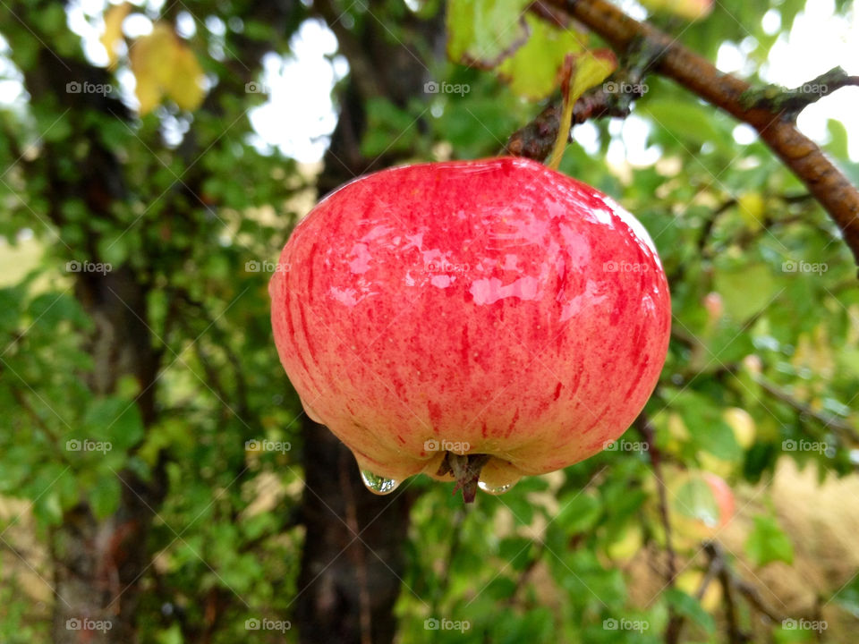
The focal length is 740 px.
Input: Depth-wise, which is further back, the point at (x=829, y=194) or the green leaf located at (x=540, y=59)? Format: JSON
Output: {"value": "green leaf located at (x=540, y=59)"}
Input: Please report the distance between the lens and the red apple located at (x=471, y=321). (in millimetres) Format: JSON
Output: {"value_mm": 117}
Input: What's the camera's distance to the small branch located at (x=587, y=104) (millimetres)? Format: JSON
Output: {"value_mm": 129}
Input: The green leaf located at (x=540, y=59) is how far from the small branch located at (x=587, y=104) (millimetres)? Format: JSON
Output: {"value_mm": 39}
